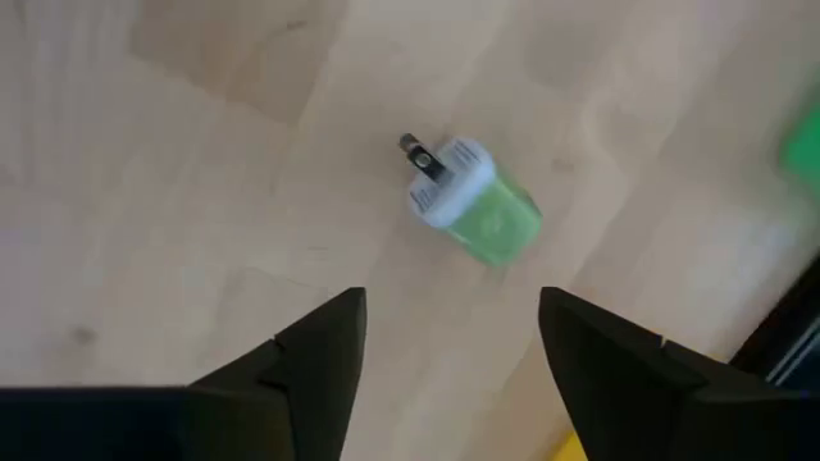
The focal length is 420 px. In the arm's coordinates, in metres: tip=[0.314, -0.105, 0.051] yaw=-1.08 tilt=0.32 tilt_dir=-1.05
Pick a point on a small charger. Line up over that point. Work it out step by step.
Small charger: at (470, 201)
Where the gripper would land: (394, 234)
Error right in the image ≈ 0.016 m
Error up in the image ≈ 0.020 m
Image right, in the arm's axes = (cos(yaw), sin(yaw)) = (cos(-1.08), sin(-1.08)) = (0.471, -0.882)
Image up, in the arm's axes = (-sin(yaw), cos(yaw)) = (0.882, 0.471)
Move = error right × image right + error up × image up = 0.016 × (0.471, -0.882) + 0.020 × (0.882, 0.471) = (0.025, -0.005) m
New position = tip + move = (0.314, -0.105) + (0.025, -0.005) = (0.339, -0.110) m
Length of the move = √(0.025² + (-0.005)²) = 0.025 m
Lined up before the move (within 0.02 m)? 0.025 ≥ 0.02, so no
